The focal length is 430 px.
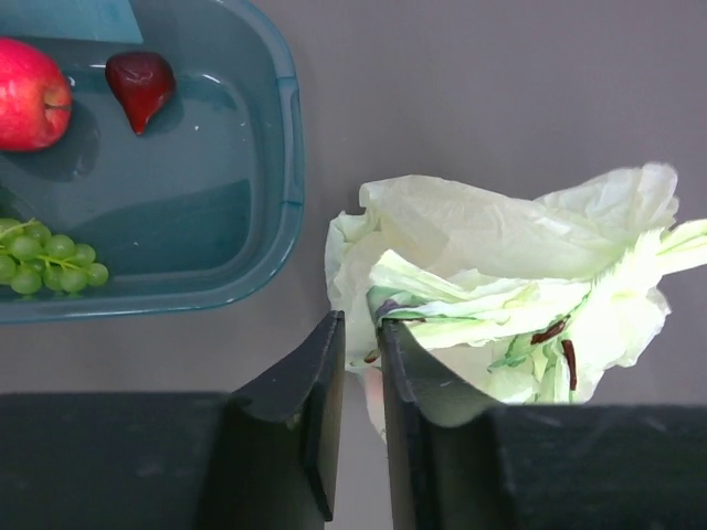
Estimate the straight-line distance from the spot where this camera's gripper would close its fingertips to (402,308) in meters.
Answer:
0.019

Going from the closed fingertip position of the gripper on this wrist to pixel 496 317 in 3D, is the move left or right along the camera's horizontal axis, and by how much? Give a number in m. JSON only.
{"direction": "right", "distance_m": 0.056}

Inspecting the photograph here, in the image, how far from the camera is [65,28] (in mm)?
341

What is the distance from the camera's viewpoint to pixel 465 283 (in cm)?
17.8

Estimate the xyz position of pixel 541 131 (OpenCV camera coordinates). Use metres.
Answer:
(0.209, -0.153, 0.490)

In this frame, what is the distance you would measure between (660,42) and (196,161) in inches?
23.40

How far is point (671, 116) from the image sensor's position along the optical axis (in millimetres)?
542

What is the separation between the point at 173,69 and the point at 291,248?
21.2 cm

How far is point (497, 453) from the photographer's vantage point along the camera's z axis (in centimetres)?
3.1

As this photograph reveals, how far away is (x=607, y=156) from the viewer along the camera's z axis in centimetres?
50.9

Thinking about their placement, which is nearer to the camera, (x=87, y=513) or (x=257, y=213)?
(x=87, y=513)

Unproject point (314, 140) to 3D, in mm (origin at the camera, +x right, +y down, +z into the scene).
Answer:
(-44, -123, 423)

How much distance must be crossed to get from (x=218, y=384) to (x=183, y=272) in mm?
103

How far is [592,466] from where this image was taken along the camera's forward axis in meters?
0.031

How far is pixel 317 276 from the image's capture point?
40.8 cm

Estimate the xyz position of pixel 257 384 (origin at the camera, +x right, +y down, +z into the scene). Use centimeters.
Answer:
(-2.0, 2.4, 8.5)

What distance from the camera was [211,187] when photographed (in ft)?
1.288

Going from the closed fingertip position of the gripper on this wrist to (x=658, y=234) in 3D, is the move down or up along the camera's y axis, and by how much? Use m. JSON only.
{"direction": "up", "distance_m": 0.035}

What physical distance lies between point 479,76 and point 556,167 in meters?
0.134

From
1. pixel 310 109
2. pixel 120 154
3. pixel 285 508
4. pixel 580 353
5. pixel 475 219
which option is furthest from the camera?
pixel 310 109

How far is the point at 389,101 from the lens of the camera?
1.466 ft

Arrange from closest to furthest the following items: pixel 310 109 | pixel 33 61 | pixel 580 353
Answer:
pixel 580 353
pixel 33 61
pixel 310 109

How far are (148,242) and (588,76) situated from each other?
1.723ft

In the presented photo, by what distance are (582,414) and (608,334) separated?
206 mm

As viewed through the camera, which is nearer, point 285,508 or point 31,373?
point 285,508

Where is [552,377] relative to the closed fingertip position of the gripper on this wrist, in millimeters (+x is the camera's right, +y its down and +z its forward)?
(91, 34, 55)

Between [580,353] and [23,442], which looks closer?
[23,442]
